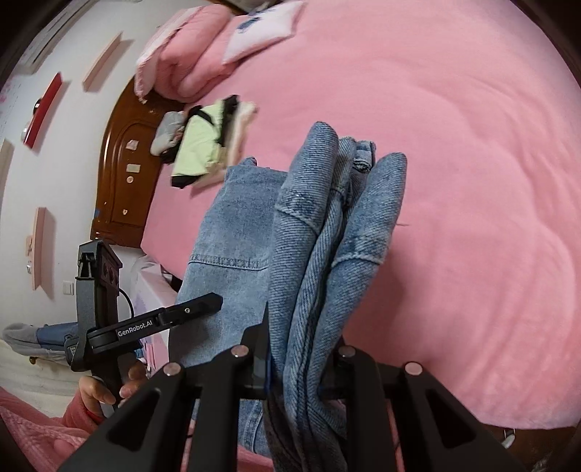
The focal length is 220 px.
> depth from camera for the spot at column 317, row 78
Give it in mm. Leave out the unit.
469
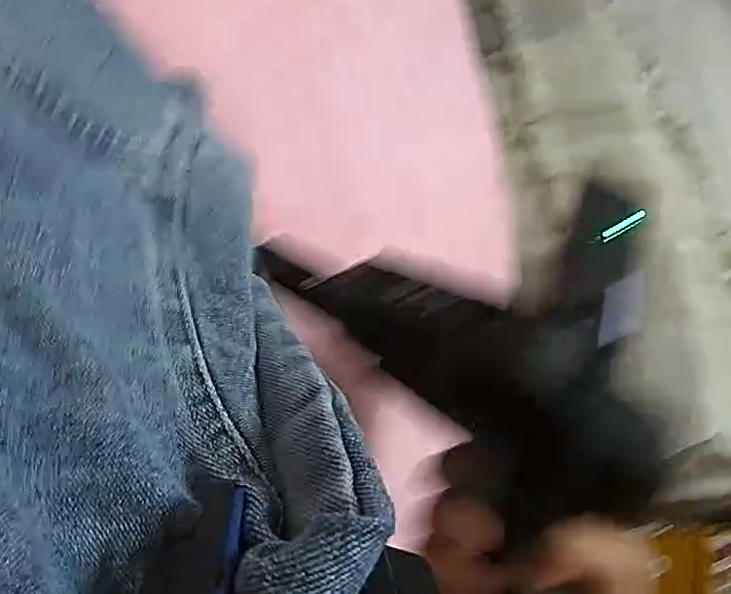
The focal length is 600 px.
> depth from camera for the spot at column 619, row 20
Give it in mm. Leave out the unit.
1498
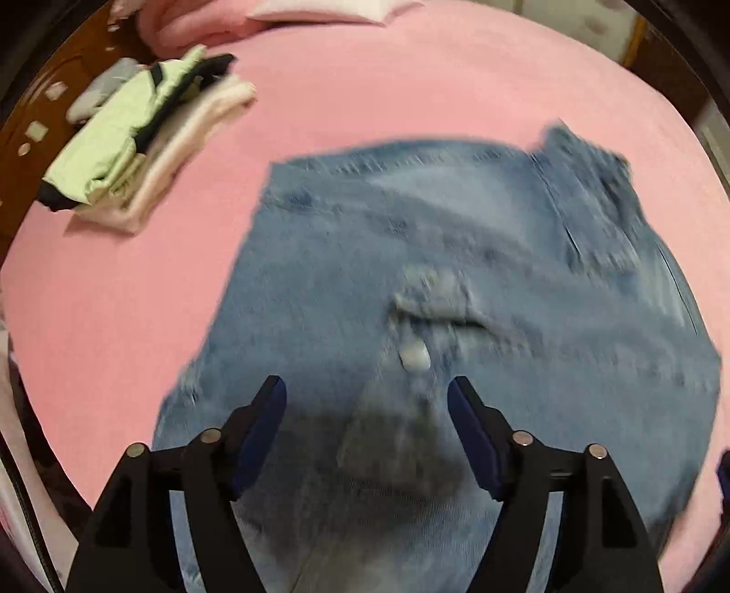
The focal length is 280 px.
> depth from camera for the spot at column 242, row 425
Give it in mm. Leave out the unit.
78
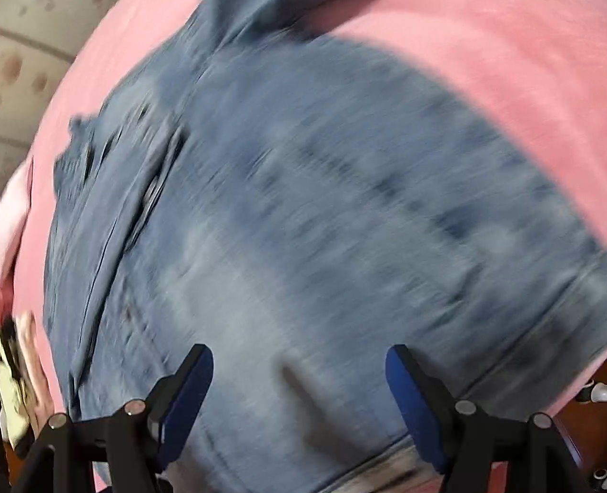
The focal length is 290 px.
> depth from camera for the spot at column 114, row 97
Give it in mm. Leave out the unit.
331
